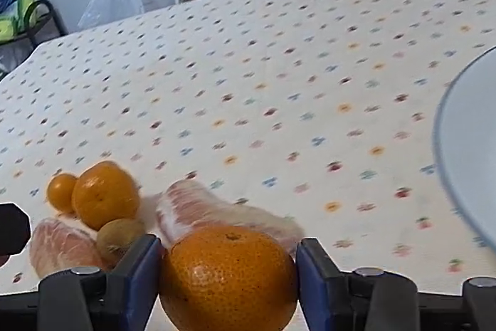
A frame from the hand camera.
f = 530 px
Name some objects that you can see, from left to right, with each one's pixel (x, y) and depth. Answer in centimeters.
1. peeled citrus segment: [55, 245], 28.2 cm
2. small brown fruit: [114, 238], 26.9 cm
3. peeled citrus segment: [187, 206], 28.0 cm

